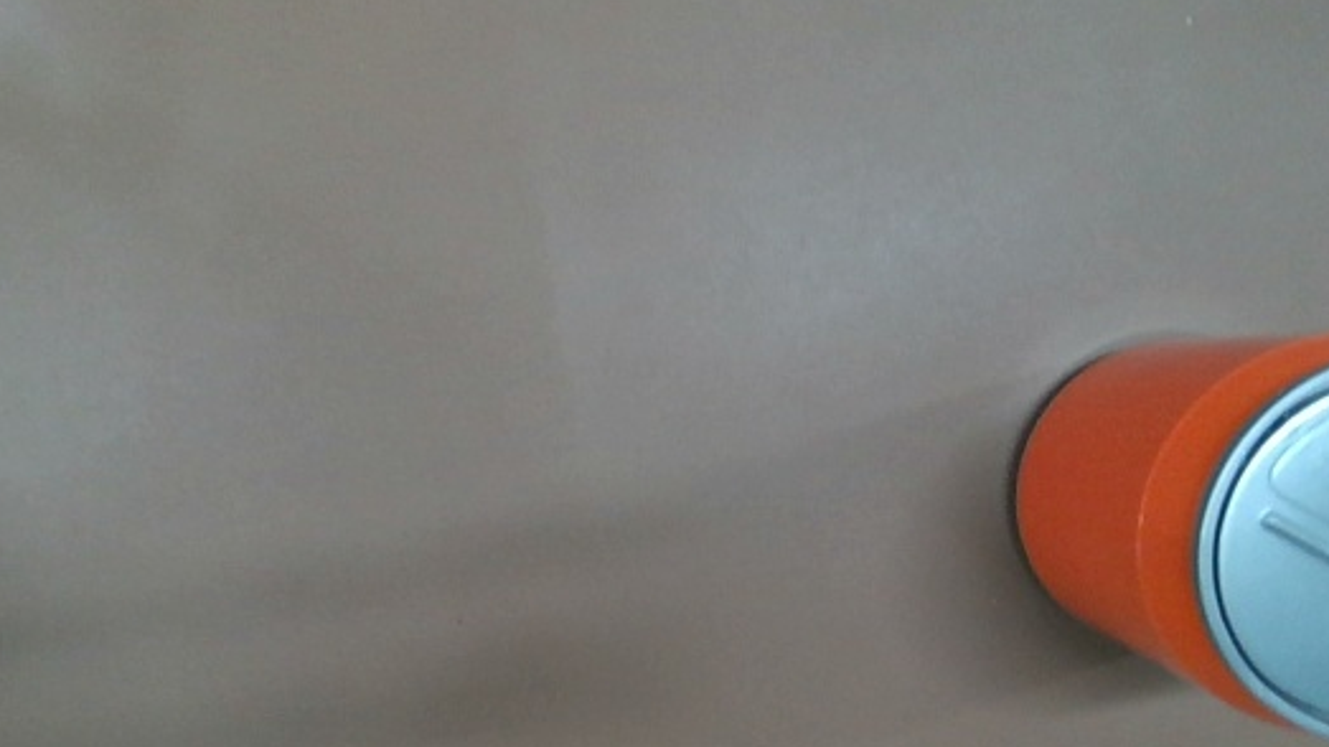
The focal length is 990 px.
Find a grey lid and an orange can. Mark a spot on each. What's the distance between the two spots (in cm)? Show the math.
Grey lid: pixel (1312, 517), depth ≈ 39.6 cm
Orange can: pixel (1223, 491), depth ≈ 39.8 cm
Difference across the image ≈ 3.7 cm
Depth difference = 39.8 - 39.6 = 0.2 cm
Distance = √(difference across the image² + depth difference²) = √(3.7² + 0.2²) = 3.7 cm
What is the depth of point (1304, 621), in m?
0.401
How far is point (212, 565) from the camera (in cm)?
63.7
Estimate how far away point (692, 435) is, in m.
0.607
